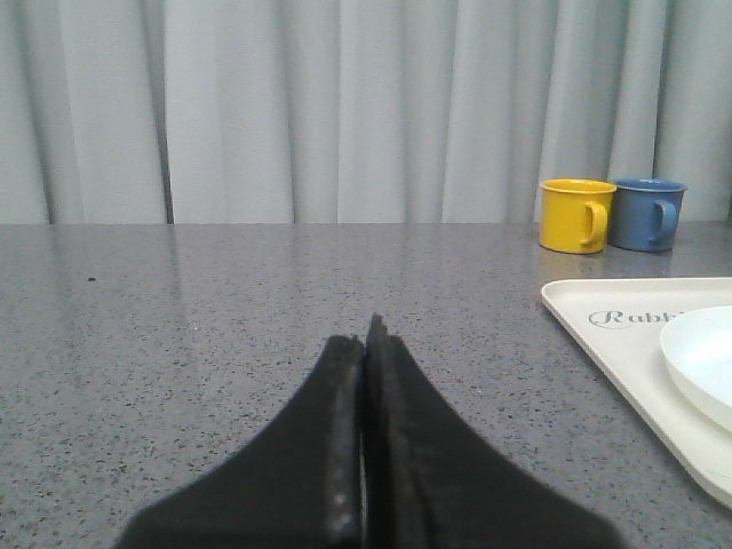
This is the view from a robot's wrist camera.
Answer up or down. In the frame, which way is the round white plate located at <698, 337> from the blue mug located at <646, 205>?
down
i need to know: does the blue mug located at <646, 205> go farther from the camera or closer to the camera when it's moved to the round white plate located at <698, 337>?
closer
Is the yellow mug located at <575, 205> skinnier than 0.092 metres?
yes
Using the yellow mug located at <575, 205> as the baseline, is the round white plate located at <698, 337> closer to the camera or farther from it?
closer
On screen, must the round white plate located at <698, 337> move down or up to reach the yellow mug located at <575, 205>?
up
